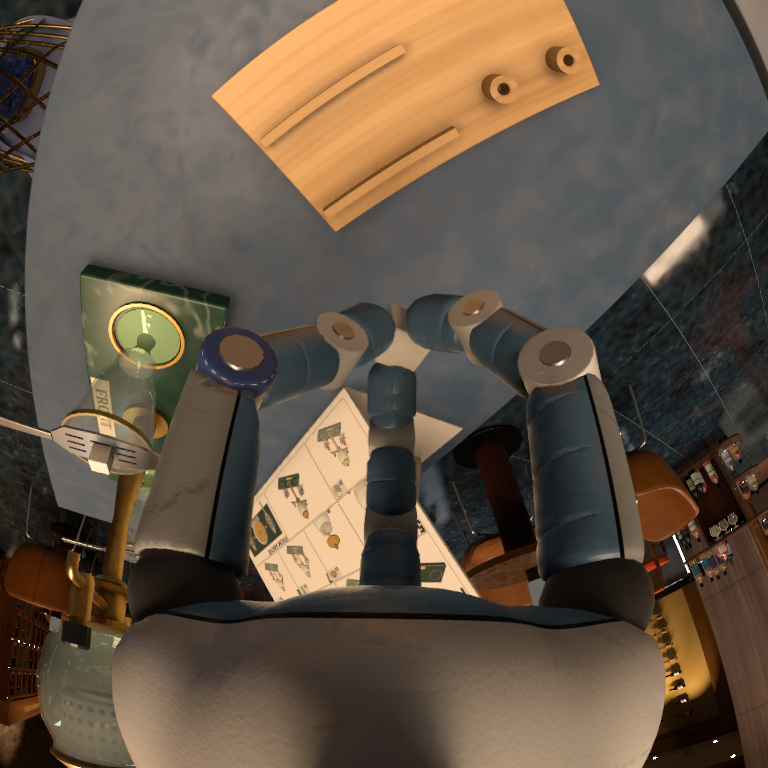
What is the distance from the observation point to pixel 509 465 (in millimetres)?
1921

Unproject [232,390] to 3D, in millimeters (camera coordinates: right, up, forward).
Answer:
(-30, -1, 74)

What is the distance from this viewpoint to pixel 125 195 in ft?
0.804

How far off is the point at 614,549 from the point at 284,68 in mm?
301

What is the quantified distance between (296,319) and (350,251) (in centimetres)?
8.9

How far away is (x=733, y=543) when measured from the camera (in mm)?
2629

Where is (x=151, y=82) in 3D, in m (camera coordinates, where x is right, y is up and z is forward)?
(-0.168, 0.218, 0.186)

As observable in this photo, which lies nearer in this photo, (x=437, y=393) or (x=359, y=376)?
(x=359, y=376)

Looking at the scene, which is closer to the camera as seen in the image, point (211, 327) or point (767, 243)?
point (211, 327)

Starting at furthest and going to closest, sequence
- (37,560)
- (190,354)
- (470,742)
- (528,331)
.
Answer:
1. (37,560)
2. (190,354)
3. (528,331)
4. (470,742)

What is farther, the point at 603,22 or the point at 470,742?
the point at 603,22

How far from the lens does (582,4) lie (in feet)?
0.557

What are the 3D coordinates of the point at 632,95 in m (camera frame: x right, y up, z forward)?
(0.218, 0.253, 0.226)

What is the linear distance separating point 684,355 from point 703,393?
697mm

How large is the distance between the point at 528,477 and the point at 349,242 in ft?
8.197

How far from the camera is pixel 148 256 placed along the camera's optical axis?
11.42 inches

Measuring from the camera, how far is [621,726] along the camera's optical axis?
0.083 ft

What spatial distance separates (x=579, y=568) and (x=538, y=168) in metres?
0.332

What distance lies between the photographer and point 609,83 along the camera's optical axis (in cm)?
22.0

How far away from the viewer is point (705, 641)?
3.736 metres

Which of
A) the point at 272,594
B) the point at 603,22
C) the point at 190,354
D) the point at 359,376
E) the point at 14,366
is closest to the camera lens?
the point at 603,22

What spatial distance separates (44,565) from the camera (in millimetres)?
1605

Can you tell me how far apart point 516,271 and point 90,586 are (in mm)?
452
